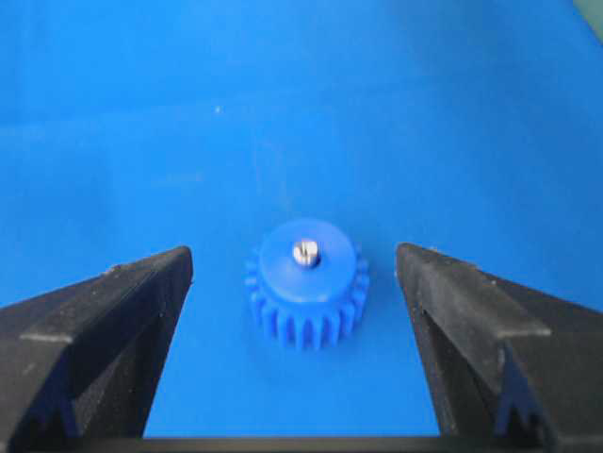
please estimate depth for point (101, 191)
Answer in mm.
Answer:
~381 mm
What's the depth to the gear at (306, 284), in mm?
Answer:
~295 mm
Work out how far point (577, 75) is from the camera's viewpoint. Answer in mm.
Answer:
~437 mm
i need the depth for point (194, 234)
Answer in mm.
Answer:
~363 mm
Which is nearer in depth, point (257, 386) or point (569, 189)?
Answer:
Point (257, 386)
